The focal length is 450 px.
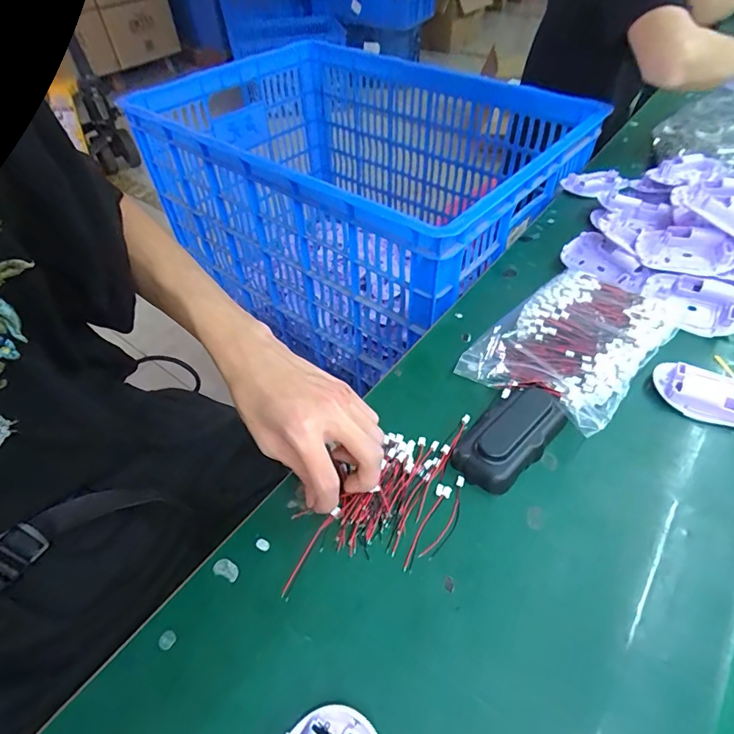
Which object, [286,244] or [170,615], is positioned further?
[286,244]

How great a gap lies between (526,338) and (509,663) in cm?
26.6

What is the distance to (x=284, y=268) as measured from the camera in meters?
0.71

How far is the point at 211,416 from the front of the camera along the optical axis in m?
0.49

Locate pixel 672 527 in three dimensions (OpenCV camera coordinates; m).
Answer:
(0.220, 0.116, 0.322)

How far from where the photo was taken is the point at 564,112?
2.278ft

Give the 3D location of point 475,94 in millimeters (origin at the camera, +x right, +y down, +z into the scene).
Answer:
(186, -464, 762)

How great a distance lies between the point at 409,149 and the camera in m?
0.93

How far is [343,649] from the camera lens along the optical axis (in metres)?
0.28

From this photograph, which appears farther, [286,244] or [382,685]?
[286,244]

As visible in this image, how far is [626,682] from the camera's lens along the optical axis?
263 millimetres

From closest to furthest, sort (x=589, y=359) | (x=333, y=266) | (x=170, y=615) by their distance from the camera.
(x=170, y=615) → (x=589, y=359) → (x=333, y=266)

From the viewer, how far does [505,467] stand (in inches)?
13.41

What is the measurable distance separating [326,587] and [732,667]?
257 millimetres

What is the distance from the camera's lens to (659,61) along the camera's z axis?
2.116ft

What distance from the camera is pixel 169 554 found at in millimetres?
375

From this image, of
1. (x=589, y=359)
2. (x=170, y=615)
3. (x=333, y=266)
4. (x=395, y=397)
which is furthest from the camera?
(x=333, y=266)

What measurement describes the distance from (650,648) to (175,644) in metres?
0.30

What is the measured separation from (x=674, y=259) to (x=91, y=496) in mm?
597

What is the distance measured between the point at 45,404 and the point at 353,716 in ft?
0.90

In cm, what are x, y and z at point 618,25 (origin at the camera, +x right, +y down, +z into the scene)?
(36.4, -49.5, 64.8)

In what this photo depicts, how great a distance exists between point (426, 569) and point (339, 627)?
0.227ft

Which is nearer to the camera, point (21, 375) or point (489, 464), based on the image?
point (21, 375)
